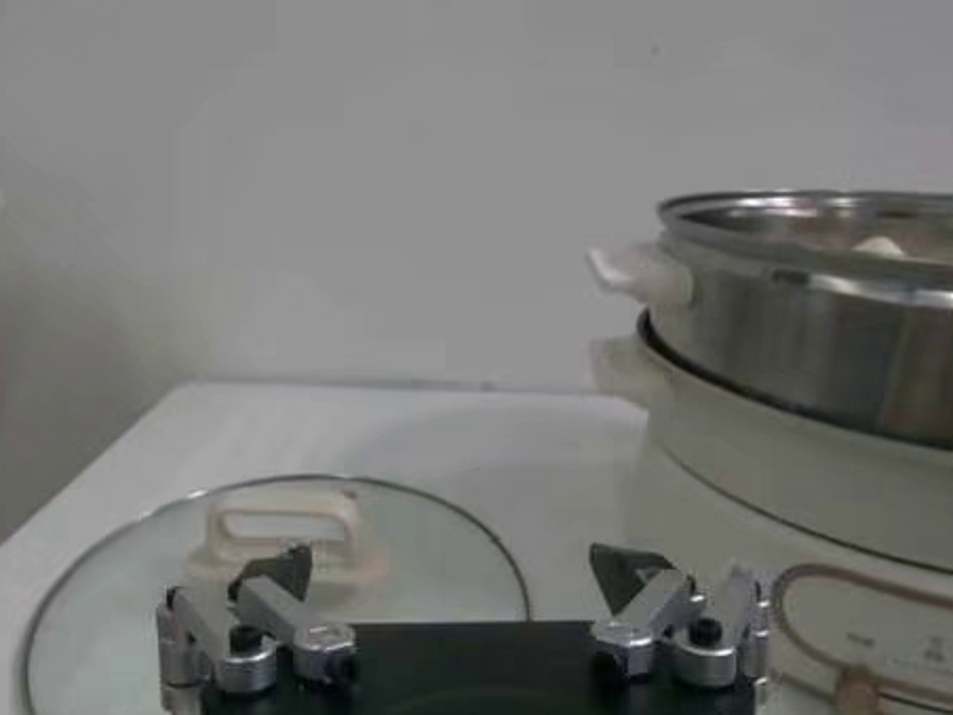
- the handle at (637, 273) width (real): 4.7 centimeters
